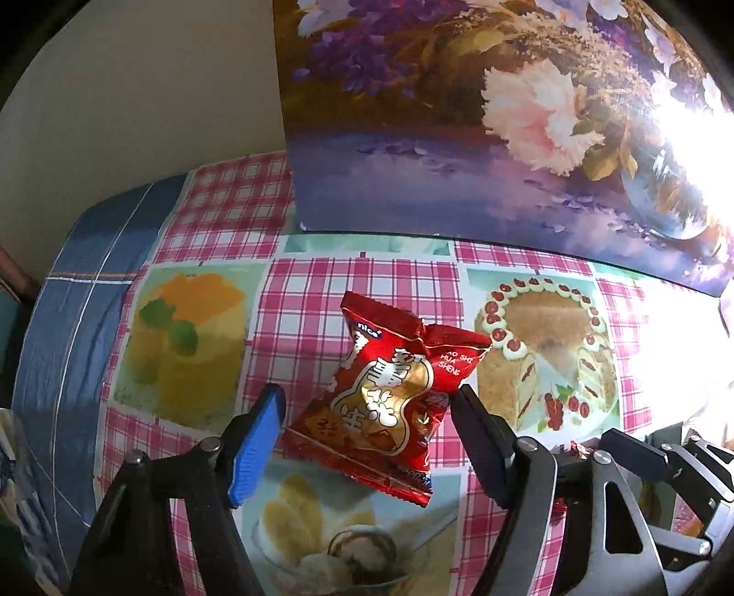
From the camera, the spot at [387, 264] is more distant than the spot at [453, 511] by 64 mm.
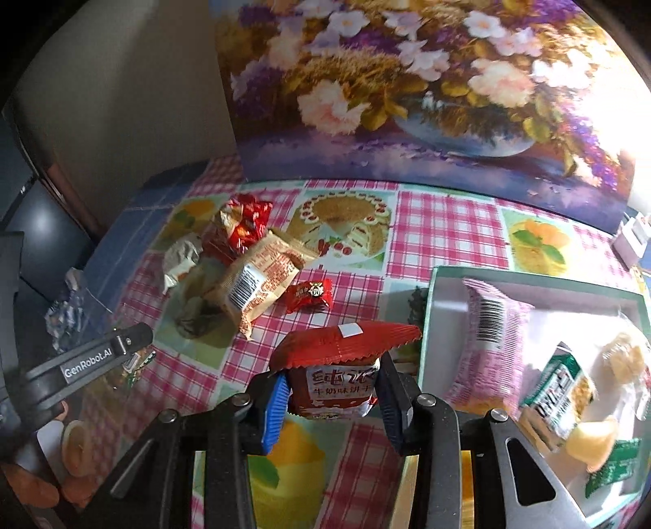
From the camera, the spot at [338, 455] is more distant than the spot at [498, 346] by 21 mm.
